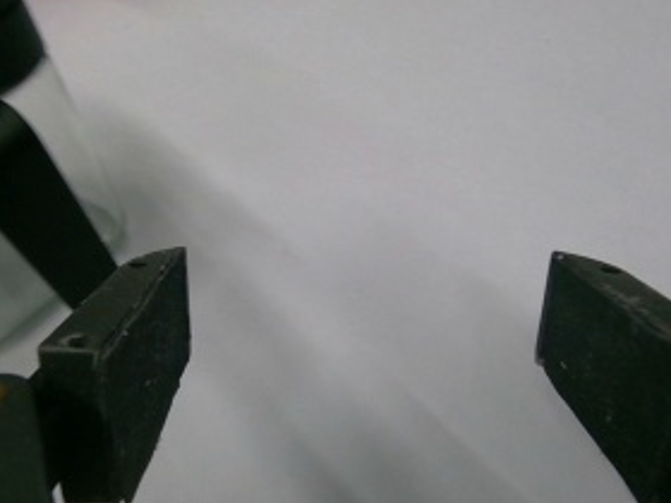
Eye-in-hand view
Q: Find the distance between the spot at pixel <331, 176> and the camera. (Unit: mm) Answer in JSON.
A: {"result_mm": 197}
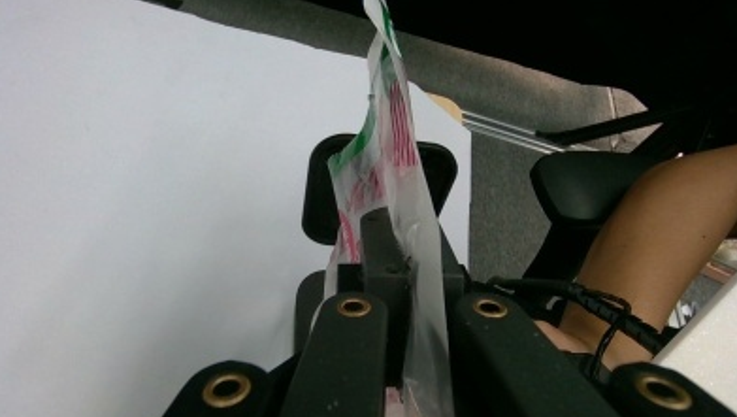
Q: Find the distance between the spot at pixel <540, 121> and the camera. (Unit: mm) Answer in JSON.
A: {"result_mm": 1546}
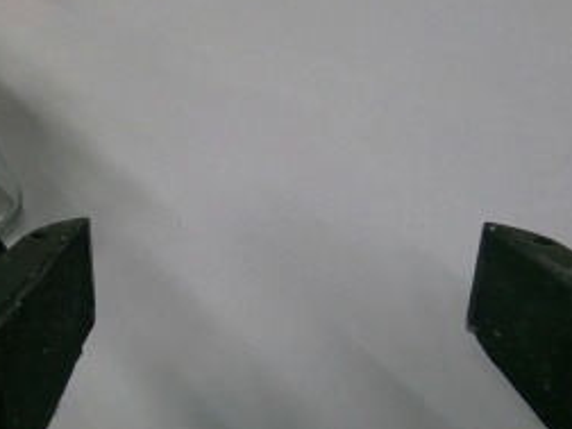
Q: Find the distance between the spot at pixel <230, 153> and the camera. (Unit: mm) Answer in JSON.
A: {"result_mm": 186}
